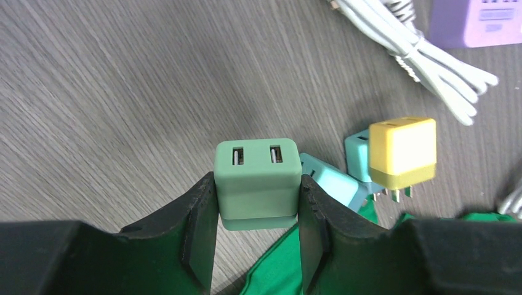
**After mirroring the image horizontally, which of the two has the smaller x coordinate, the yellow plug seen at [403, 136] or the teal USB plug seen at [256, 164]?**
the yellow plug

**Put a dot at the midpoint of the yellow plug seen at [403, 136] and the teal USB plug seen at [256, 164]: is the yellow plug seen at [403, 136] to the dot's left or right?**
right

